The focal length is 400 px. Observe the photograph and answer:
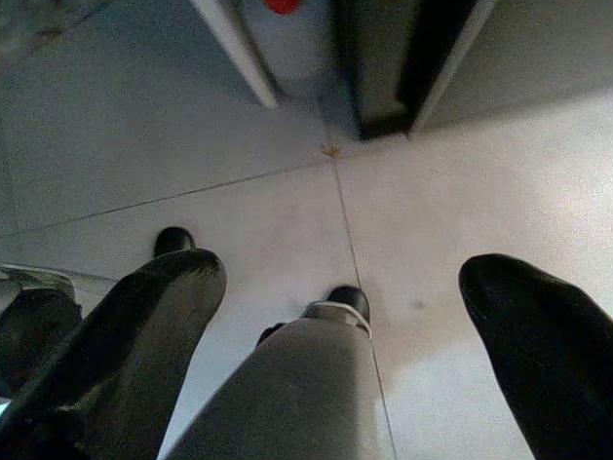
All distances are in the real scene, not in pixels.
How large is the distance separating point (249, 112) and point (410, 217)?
0.956 feet

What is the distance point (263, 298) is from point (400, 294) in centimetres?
20.5

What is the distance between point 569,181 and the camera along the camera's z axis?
0.552 meters

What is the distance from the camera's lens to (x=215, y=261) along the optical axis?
0.340 feet

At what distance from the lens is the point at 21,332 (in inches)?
11.62

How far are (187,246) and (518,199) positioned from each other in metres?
0.496

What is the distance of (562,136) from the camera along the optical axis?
0.551 m

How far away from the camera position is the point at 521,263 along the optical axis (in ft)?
0.293

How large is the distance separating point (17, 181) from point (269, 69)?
0.484m

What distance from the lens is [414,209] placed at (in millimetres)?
571

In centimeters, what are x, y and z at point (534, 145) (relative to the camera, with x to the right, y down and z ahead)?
(32.6, -12.1, 55.4)

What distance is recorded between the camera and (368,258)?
57.9cm

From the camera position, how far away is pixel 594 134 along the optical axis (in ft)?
1.795

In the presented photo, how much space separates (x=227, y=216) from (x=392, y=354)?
0.321m

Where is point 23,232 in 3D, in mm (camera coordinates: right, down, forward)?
(-477, 4, 660)

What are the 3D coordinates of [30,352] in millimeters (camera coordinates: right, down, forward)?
(-210, 93, 299)

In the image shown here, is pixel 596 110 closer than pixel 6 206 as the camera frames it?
Yes

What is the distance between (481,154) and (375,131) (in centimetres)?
15.6

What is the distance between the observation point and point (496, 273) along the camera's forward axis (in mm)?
90
